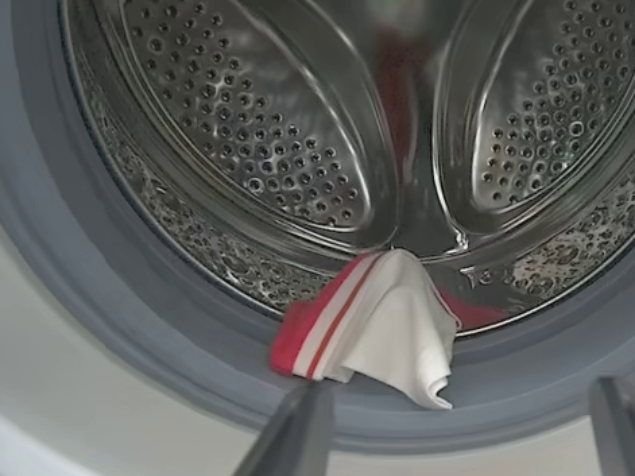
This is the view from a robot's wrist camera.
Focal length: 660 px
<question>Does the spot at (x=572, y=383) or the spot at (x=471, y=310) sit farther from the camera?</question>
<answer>the spot at (x=471, y=310)</answer>
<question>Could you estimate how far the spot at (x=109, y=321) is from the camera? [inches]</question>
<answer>approx. 12.2 in</answer>
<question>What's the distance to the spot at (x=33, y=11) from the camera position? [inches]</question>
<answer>approx. 10.3 in</answer>
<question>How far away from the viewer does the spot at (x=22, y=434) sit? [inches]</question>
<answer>approx. 12.6 in</answer>
